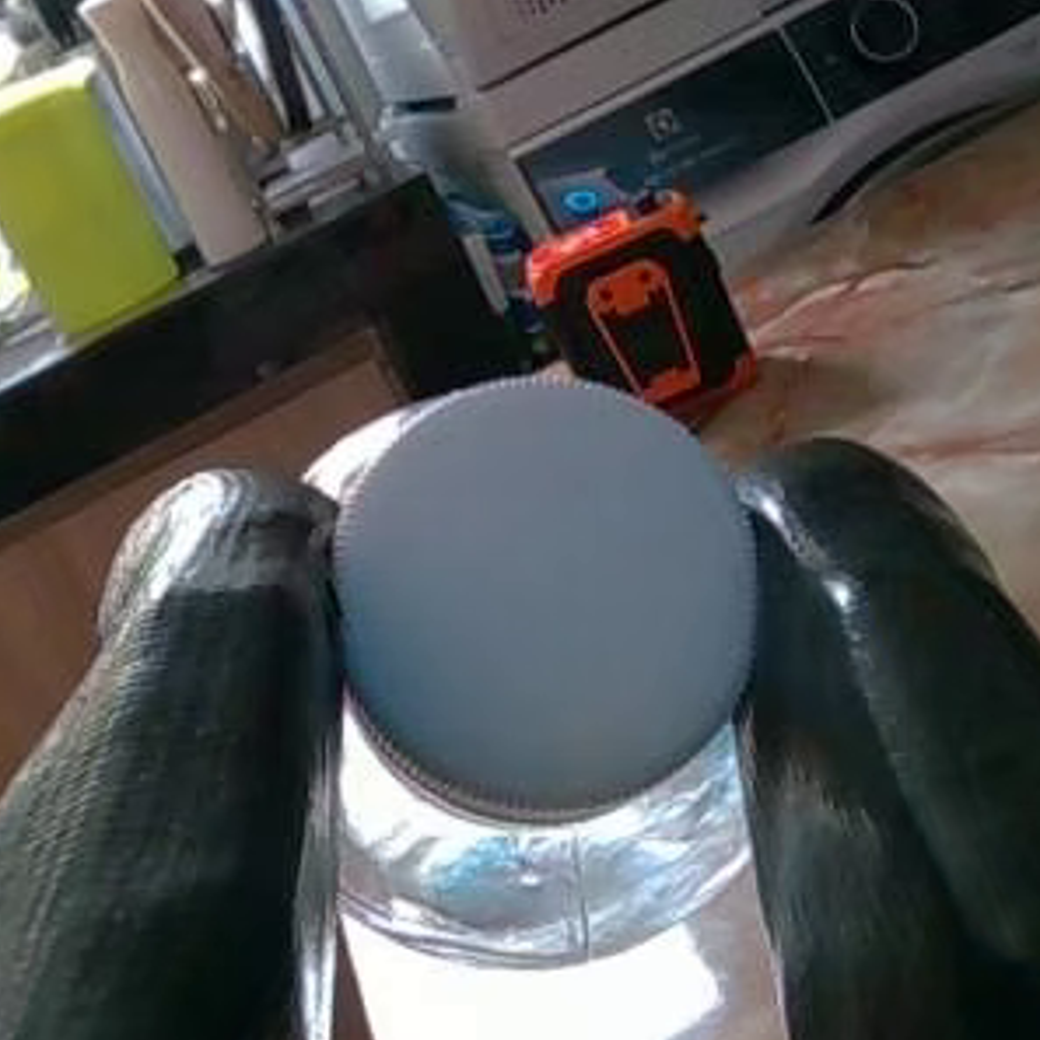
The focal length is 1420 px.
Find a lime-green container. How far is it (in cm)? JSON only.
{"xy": [43, 162], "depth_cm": 112.9}
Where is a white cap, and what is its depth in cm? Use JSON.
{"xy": [541, 541], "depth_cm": 9.0}
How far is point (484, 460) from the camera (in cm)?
9.2
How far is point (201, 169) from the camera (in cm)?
111.9
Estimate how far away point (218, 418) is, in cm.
110.6
